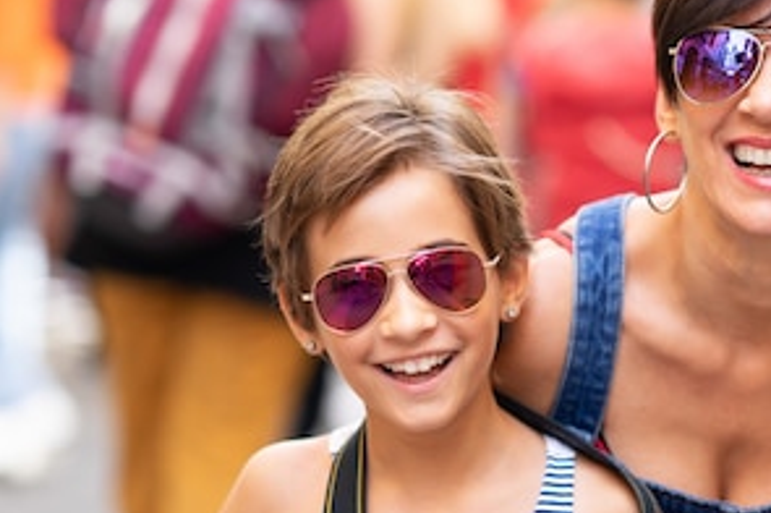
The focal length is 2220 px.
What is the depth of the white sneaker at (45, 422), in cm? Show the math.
Edge pixels: (33, 391), (71, 440)
Actual size across the view ≈ 20.0 cm
Size in pixels = √((71 - 33)² + (440 - 391)²) = 62 px
Distance = focal length · actual size / size in pixels = 2220 · 20.0 / 62 = 716.1 cm
